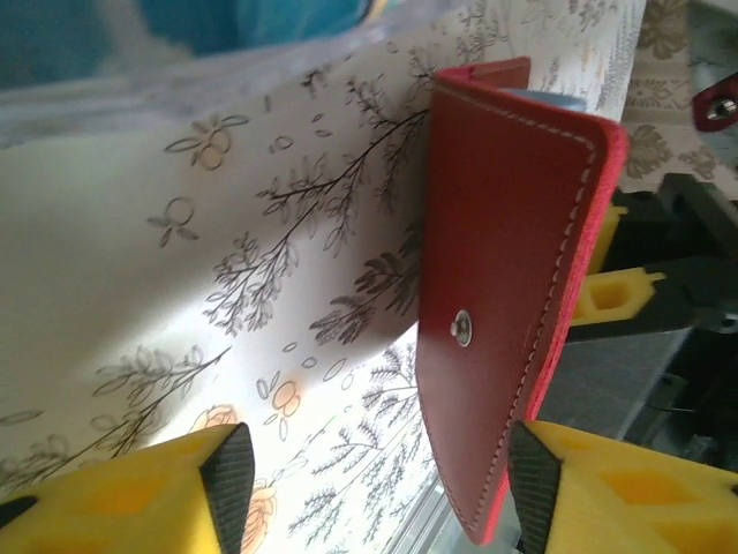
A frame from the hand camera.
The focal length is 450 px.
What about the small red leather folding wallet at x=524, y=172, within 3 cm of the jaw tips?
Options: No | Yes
No
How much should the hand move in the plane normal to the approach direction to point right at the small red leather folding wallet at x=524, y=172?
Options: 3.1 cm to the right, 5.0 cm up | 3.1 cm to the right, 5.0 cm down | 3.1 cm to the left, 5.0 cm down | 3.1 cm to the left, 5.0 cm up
3.1 cm to the right, 5.0 cm up
